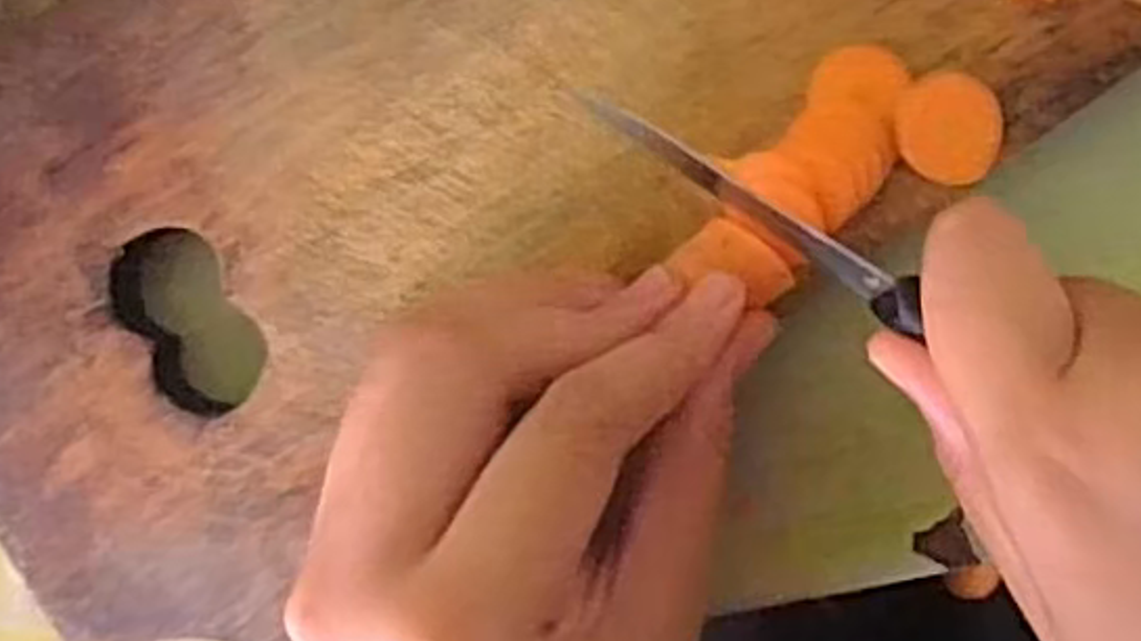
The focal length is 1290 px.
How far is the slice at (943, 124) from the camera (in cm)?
25.5
